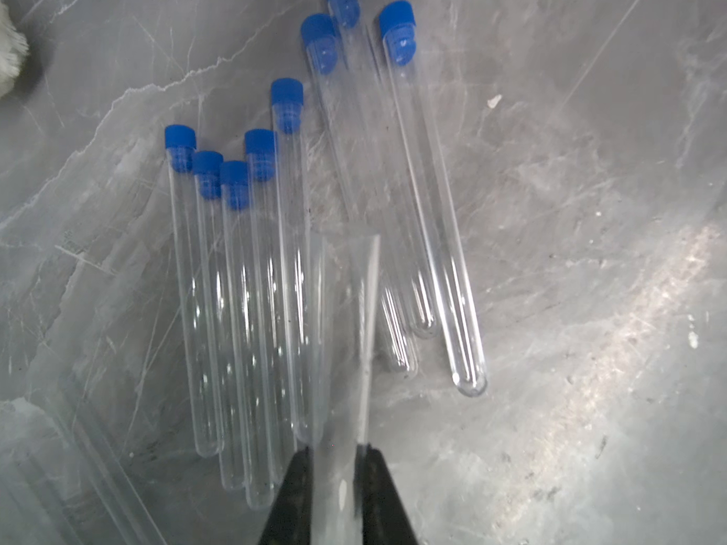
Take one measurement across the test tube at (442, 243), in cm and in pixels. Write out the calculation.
Real size: about 16.4 cm
Edge pixels: (392, 3), (474, 396)
Apparent size = sqrt((474 - 392)^2 + (396 - 3)^2) = 401 px
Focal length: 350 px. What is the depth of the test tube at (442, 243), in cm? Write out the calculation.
Distance from the camera = focal length * real size / apparent size = 350 * 16.4 / 401 = 14.3 cm
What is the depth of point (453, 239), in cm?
15.4
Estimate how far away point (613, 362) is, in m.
0.138
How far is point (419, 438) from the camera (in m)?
0.157
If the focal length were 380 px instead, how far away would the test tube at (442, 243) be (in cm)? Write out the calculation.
Distance from the camera = focal length * real size / apparent size = 380 * 16.4 / 401 = 15.5 cm
